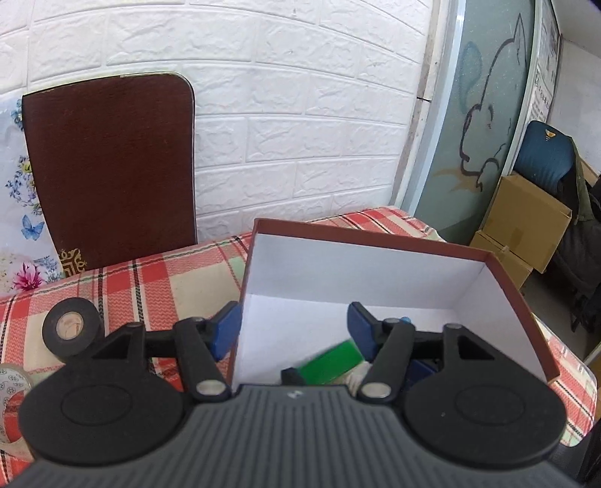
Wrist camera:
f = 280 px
Query: From the camera, how far is point (216,22)? Use mm. Return JSON.
Result: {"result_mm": 259}
Query: Between point (367,45) and point (211,388), what's closest to the camera? Return JSON.
Result: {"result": "point (211,388)"}
Query: Point (285,129) is it farther from camera than point (491,137)? Return JSON.
Result: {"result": false}
Query: Please report the distance between the lens and point (381,149). Use mm. Return JSON.
Result: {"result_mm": 554}
Query: Depth to point (229,287), please. Use mm. Return JSON.
Result: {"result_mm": 318}
Query: Based on this photo, what's the distance between point (381,149) and point (367,45)? Use mm. Return JSON.
Result: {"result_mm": 227}
Query: how far is it point (211,388) to point (229,287)
Use mm. Return JSON.
Result: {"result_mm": 263}
